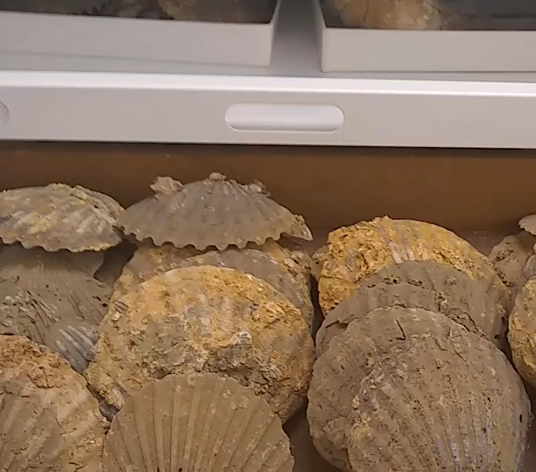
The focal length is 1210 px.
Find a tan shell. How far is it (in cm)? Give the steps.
Position in the image: (203, 335)
Opposite edges: (100, 334), (311, 339)
Apparent size = sqrt((311 - 100)^2 + (339 - 334)^2) = 211 px
True size: about 12.5 cm
Distance from the camera = focal length * true size / apparent size = 1210 * 12.5 / 211 = 71.7 cm
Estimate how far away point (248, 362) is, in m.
0.707
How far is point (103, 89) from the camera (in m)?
0.787
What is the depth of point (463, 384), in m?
0.655
